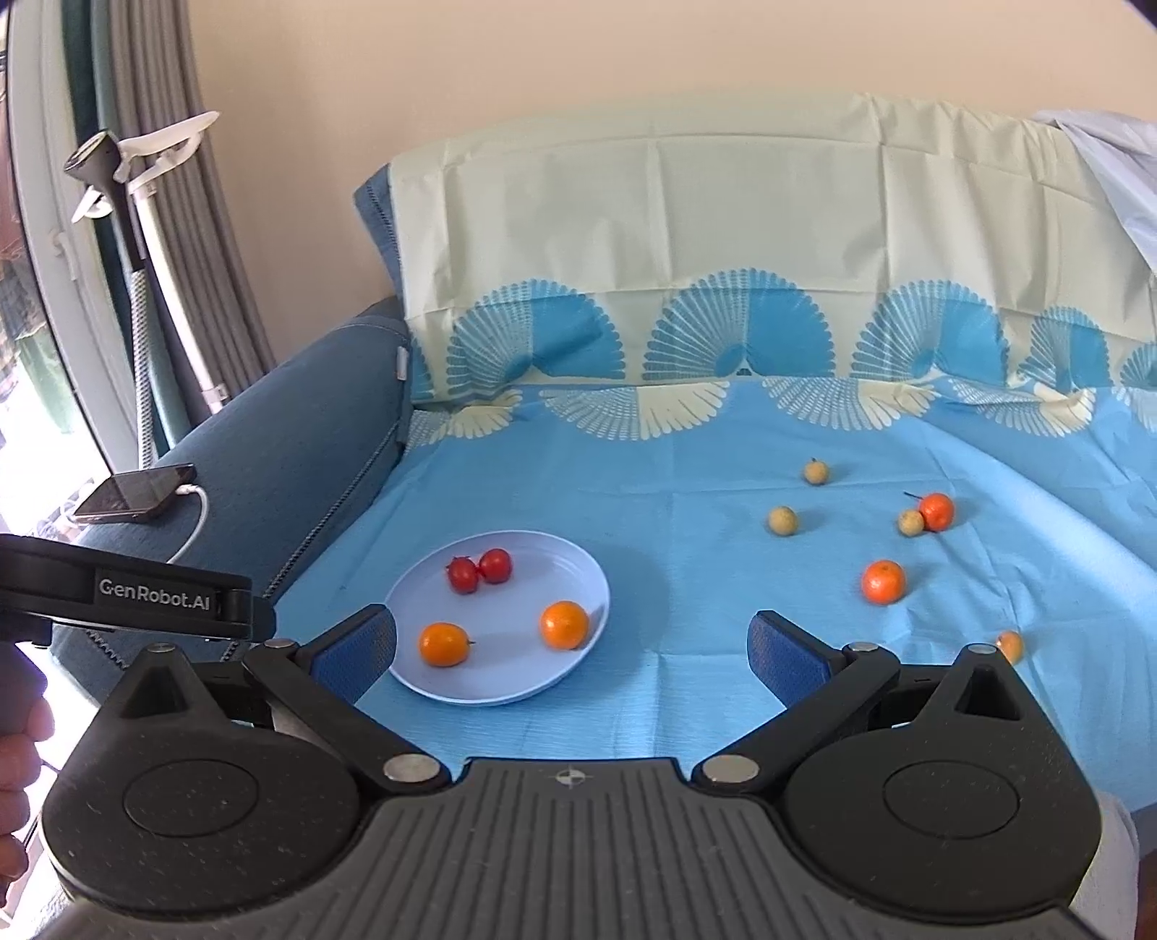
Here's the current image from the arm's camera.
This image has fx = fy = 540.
please estimate depth for the garment steamer stand at (166, 142)
Give it in inches.
20.3 inches
the orange fruit at (564, 625) how wide
Give it in inches.
1.5 inches
camera to the plate at (507, 664) distance pls
Give it in inches.
16.0 inches
What distance separates the orange fruit at (564, 625) from the camera? Give it in inches.
15.8 inches
